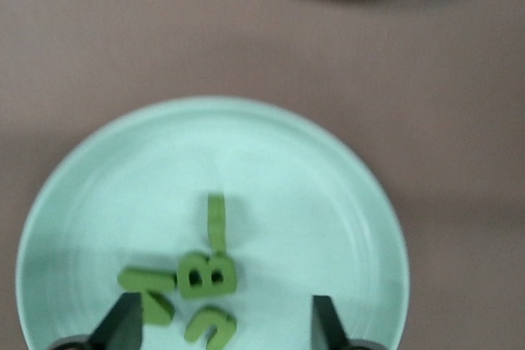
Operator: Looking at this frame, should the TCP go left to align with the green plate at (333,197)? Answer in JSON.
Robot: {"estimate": false}
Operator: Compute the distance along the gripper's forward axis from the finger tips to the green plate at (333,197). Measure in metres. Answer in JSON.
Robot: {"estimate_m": 0.044}
